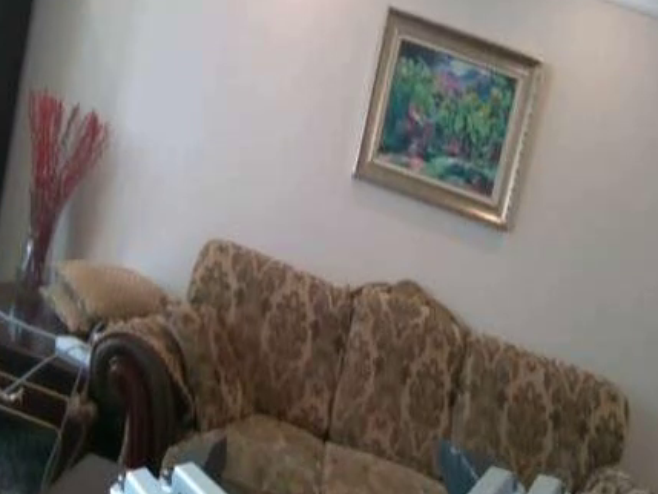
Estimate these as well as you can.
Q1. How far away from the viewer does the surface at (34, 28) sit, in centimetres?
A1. 263.2 cm

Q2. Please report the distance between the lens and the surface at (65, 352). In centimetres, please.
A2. 182.3 cm

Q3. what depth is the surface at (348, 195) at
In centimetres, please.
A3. 258.1 cm

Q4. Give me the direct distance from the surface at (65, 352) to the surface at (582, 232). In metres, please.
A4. 2.407 m

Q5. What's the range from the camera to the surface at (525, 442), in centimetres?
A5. 217.2 cm

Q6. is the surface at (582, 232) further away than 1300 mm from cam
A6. yes

